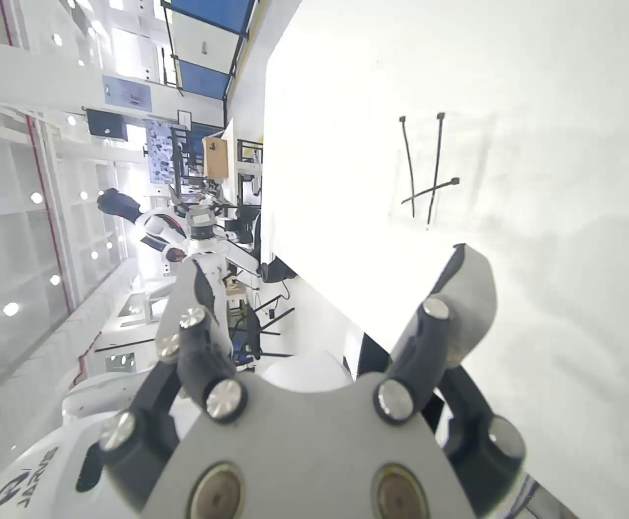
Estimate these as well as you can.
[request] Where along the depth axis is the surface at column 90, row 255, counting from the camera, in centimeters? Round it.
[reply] approximately 422 centimeters
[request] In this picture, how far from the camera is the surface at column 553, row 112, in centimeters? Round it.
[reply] approximately 14 centimeters
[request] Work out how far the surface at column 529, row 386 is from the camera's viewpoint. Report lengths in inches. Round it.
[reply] approximately 6 inches
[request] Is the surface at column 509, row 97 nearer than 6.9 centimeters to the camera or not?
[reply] no
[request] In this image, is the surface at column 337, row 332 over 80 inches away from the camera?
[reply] no
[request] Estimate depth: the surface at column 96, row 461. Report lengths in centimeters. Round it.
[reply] approximately 32 centimeters
